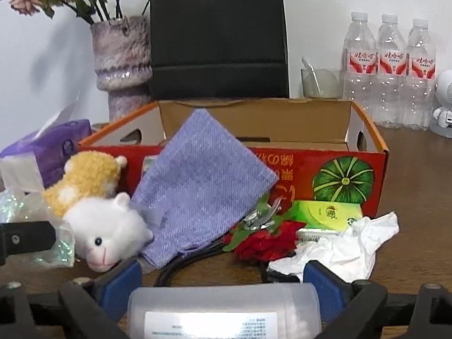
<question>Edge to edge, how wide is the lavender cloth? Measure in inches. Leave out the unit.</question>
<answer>4.4</answer>
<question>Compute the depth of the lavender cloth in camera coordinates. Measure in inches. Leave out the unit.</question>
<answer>11.6</answer>
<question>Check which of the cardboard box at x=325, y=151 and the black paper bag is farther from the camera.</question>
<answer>black paper bag</answer>
